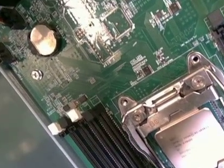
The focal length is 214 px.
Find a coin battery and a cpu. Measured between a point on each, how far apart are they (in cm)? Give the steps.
Coin battery: at (43, 38), depth ≈ 14.4 cm
Cpu: at (198, 140), depth ≈ 14.3 cm
Gap in the image plane ≈ 12.6 cm
Depth gap = 14.4 - 14.3 = 0.1 cm
Total distance = √(gap in the image plane² + depth gap²) = √(12.6² + 0.1²) = 12.6 cm
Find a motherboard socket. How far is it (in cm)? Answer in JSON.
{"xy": [182, 102], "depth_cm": 13.7}
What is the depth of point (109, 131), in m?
0.161
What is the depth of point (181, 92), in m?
0.139
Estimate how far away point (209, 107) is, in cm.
13.6
